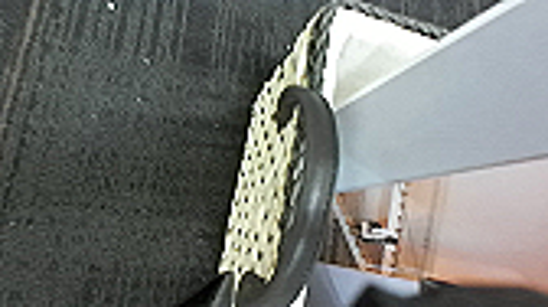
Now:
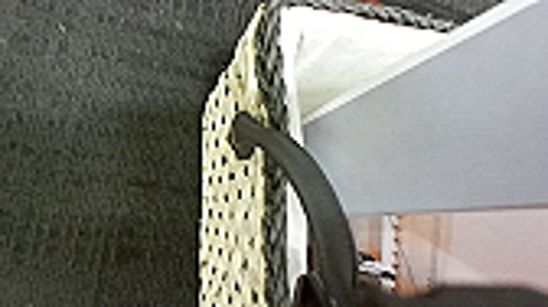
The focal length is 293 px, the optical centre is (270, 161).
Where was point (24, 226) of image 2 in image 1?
[113, 279]
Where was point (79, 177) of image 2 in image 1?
[157, 233]
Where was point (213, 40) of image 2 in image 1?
hidden
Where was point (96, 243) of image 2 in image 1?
[171, 292]
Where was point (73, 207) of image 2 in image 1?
[152, 260]
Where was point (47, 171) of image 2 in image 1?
[130, 228]
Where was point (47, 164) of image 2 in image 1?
[130, 222]
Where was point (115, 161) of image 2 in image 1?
[186, 216]
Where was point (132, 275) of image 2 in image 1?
out of view
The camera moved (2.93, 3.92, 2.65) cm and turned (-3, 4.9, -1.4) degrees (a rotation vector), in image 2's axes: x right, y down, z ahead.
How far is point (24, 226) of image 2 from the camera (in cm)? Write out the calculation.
Same point in image 1: (113, 279)
Lens distortion: small
Without the rotation = (113, 279) rotated by (3, -4.9, 1.4) degrees = (80, 263)
Shift in x = 80 - 24 = 56 px
Pixels from centre = 80 - 270 = -190 px
Depth = (focal length * move right - pixels from centre * move ahead) / shift = (293 * 2.93 - (-190) * 2.65) / 56 = (858.49 - (-503.5)) / 56 = 1361.99 / 56 = 24.3 cm
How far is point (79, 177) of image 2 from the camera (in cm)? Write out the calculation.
Same point in image 1: (157, 233)
Lens distortion: small
Without the rotation = (157, 233) rotated by (3, -4.9, 1.4) degrees = (127, 216)
Shift in x = 127 - 79 = 48 px
Pixels from centre = 127 - 270 = -143 px
Depth = (focal length * move right - pixels from centre * move ahead) / shift = (293 * 2.93 - (-143) * 2.65) / 48 = (858.49 - (-378.95)) / 48 = 1237.44 / 48 = 25.8 cm
